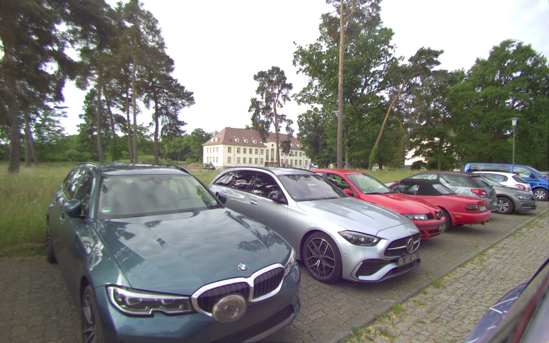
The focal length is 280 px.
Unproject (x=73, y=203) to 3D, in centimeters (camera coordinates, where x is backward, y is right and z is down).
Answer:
(-336, -234, 40)

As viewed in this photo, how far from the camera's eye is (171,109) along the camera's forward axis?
4839 centimetres

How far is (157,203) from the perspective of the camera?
419 cm

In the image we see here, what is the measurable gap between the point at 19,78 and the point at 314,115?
72.6 m

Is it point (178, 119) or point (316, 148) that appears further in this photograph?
point (316, 148)

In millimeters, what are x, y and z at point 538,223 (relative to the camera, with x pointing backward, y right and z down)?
(-8525, 8045, 1597)

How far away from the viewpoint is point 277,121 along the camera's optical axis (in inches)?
2357

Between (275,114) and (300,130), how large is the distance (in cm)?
2130

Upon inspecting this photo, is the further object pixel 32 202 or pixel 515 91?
pixel 515 91

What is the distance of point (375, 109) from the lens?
47497 millimetres

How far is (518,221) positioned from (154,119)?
42387 millimetres

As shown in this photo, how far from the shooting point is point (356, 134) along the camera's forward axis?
159 feet

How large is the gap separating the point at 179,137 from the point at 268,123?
20338 millimetres

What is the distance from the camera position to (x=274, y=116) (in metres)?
61.1

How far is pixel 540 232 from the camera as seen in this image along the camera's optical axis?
284 inches

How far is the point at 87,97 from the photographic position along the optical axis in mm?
44290

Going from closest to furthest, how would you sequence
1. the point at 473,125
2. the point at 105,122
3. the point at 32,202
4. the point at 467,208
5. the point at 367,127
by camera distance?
the point at 32,202, the point at 467,208, the point at 367,127, the point at 105,122, the point at 473,125

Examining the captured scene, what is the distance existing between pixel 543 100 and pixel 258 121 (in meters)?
52.8

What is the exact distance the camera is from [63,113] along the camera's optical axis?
4299 centimetres

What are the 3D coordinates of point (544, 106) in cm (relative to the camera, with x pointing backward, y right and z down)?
(-5647, 5452, -1187)

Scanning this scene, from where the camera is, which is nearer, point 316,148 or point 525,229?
point 525,229

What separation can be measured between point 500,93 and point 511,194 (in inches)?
2237

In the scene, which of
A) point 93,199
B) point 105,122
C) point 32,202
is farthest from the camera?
point 105,122
